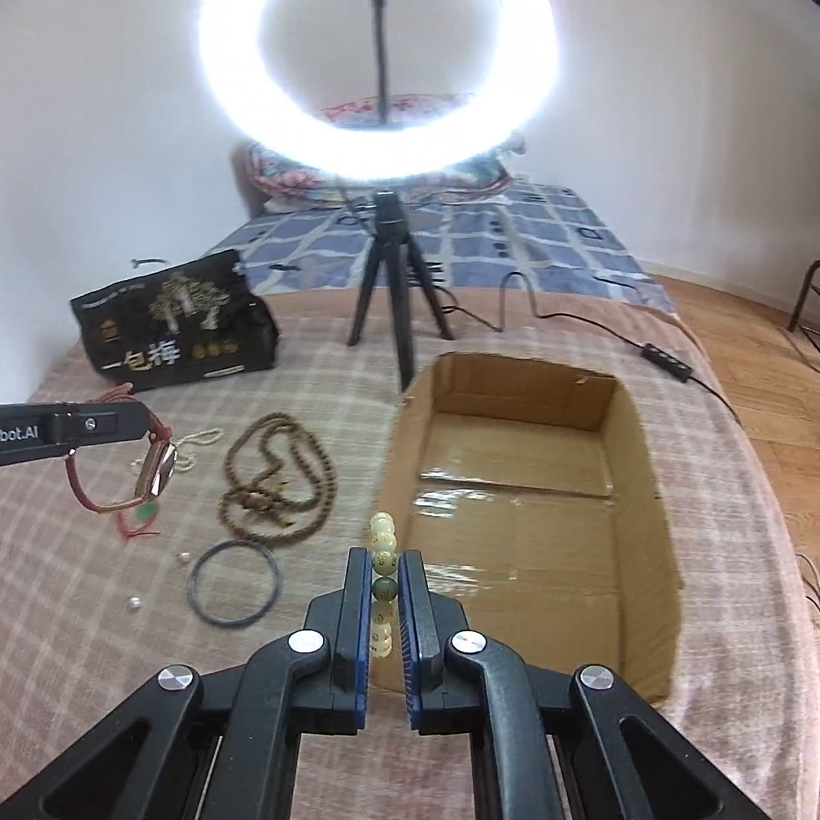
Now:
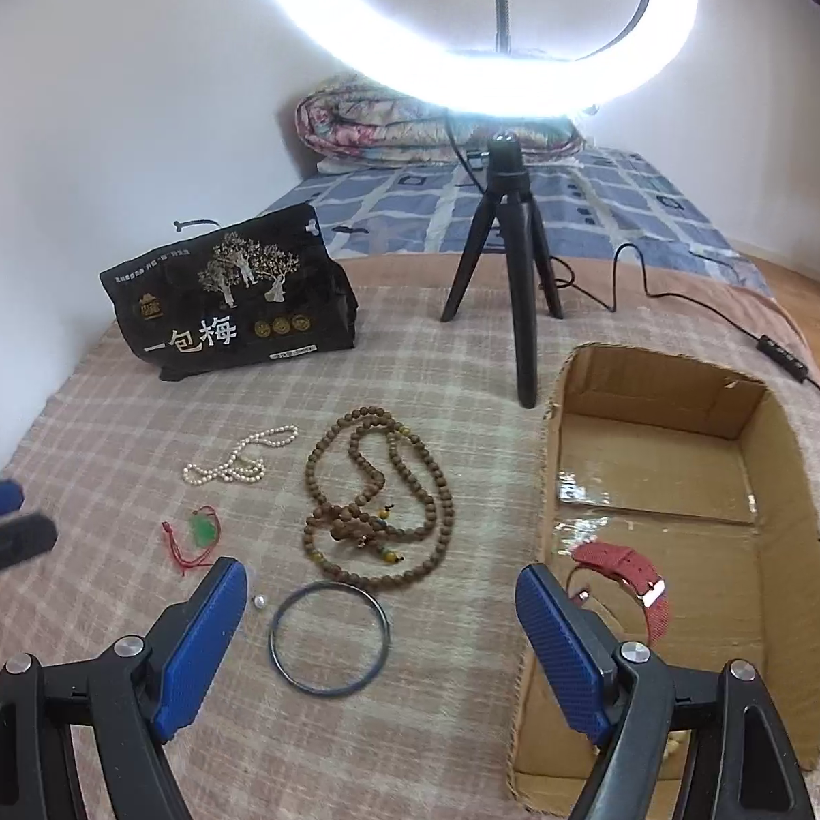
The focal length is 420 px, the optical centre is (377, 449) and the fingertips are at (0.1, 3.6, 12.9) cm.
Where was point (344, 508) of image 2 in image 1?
[252, 487]
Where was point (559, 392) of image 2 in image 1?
[423, 393]
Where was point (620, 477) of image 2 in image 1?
[478, 459]
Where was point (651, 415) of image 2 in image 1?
[514, 411]
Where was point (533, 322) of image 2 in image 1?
[412, 341]
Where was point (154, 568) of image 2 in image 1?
[104, 539]
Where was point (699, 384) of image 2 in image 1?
[552, 382]
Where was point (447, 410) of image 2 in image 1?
[341, 414]
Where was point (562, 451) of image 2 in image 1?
[428, 440]
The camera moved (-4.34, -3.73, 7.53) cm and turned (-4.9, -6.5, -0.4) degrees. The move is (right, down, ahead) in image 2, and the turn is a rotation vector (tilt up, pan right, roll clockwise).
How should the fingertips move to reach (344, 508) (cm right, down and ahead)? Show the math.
Match in image 1: (252, 487)
Lens distortion: small
With the camera's turn undone = (252, 487) rotated by (4.9, 6.5, 0.4) degrees = (303, 450)
Parallax in y = 450 - 508 = -58 px
Pixels from centre = 450 - 449 = 1 px
Depth = (focal length * move down - pixels from centre * move ahead) / parallax = (420 * (-3.73) - 1 * 7.53) / (-58) = (-1566.6 - 7.53) / (-58) = -1574.13 / (-58) = 27.1 cm
Right of the camera = (x - centre x) * depth / focal length = (344 - 377) * 27.1 / 420 = -2.1 cm
Down from the camera = (y - centre y) * depth / focal length = (508 - 449) * 27.1 / 420 = 3.8 cm
Offset = (right, down, depth) - fingertips = (-2.1, 3.8, 27.1) - (0.1, 3.6, 12.9) = (-2.2, 0.2, 14.2) cm
Between the fingers? no
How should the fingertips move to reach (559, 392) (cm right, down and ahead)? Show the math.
Match in image 1: (423, 393)
Lens distortion: too large to triangulate
Depth by eye ≈ 23.4 cm
Right of the camera ≈ 11.0 cm
Down from the camera ≈ -3.5 cm
Offset = (right, down, depth) - fingertips = (11.0, -3.5, 23.4) - (0.1, 3.6, 12.9) = (10.9, -7.1, 10.5) cm
Between the fingers? no
